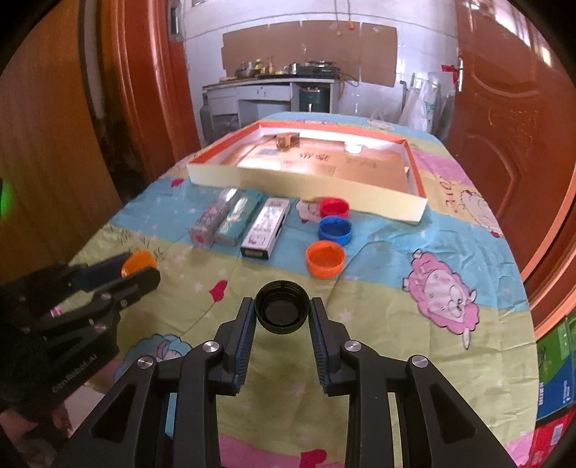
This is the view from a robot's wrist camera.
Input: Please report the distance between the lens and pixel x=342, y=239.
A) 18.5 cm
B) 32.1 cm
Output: A
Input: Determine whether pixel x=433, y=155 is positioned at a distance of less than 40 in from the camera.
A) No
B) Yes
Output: B
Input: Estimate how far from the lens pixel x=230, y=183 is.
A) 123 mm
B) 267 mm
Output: B
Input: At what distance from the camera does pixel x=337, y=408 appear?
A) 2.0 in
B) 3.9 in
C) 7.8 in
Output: B
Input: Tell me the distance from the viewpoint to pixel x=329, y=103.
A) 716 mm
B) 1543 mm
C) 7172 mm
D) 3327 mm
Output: B
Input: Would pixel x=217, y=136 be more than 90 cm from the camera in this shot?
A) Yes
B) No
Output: A
